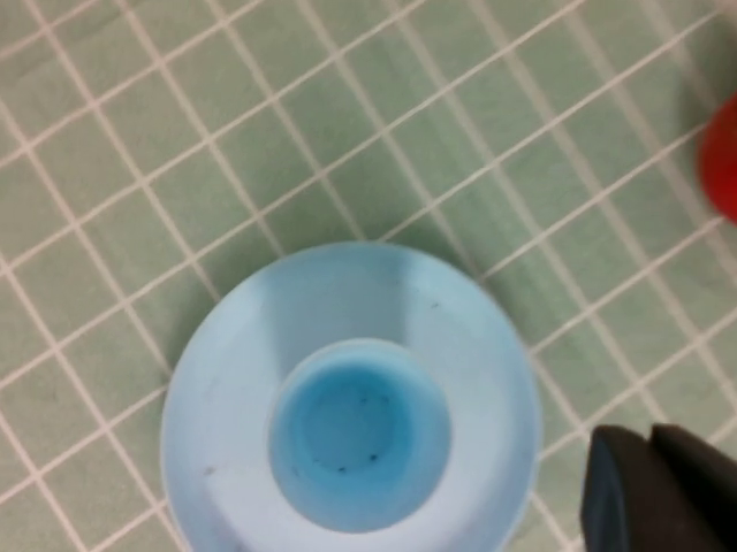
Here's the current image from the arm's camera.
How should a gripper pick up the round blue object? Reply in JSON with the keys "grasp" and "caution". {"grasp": "Close the fingers gently on opposite sides of a raised part or the edge", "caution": "Keep it level and avoid squeezing too hard"}
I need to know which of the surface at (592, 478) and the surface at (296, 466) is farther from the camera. The surface at (296, 466)
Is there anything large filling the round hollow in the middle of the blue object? No, it looks mostly empty
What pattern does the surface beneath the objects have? It has a grid of pale crossing lines on a green background.
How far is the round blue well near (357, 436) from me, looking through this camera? About 14.7 inches
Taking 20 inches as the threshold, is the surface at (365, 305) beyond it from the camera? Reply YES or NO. NO
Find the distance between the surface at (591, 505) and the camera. About 4.4 inches
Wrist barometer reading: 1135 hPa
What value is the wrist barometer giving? The wrist barometer reads 1135 hPa.
